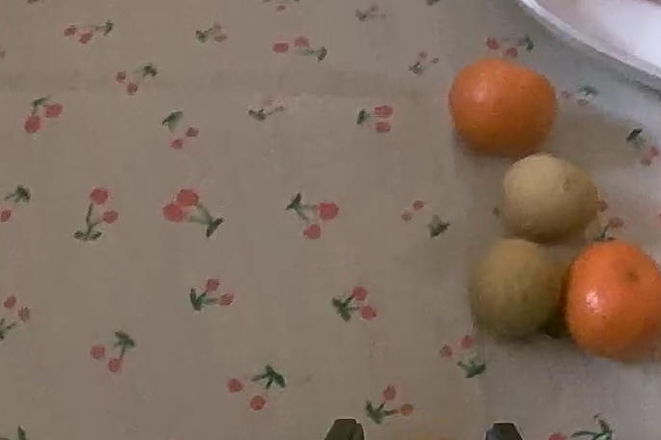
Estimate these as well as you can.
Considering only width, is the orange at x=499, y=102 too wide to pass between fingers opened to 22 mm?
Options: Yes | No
Yes
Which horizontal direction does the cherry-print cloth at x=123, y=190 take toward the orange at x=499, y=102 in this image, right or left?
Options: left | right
right
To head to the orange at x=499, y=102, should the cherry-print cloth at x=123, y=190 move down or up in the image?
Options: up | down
up
